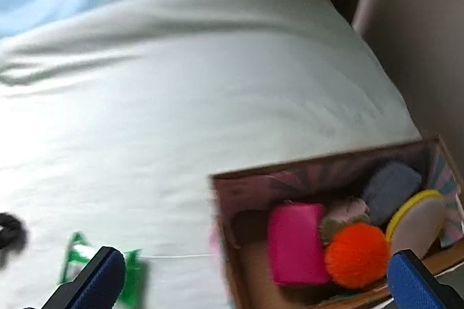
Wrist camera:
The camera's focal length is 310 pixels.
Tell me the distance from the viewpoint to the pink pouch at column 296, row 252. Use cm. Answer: roughly 32cm
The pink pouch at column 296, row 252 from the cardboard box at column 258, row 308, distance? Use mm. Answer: roughly 81mm
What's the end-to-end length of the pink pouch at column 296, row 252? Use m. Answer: roughly 0.09m
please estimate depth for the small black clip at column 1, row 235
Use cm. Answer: roughly 33cm
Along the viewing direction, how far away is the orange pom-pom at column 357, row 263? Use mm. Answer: roughly 294mm
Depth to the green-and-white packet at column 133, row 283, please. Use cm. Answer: roughly 34cm
